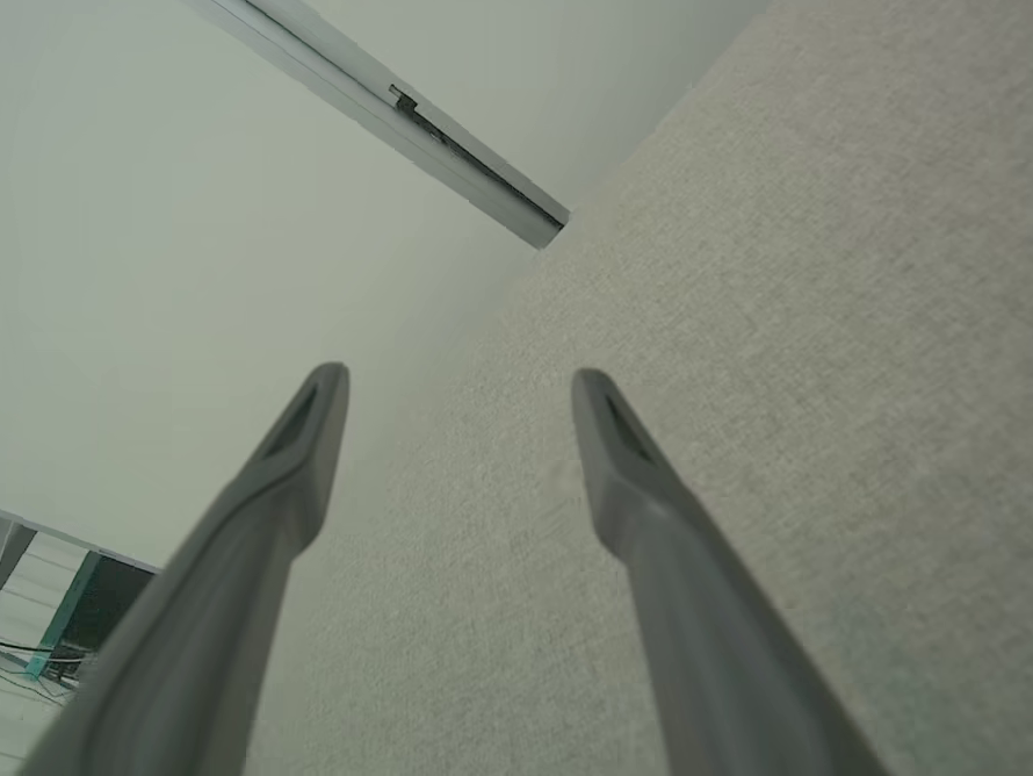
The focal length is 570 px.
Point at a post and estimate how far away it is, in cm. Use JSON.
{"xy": [353, 79], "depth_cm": 62.0}
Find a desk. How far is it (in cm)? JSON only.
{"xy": [886, 345], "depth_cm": 16.0}
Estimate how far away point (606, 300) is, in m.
0.293
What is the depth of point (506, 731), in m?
0.203
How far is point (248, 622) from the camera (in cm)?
6.6
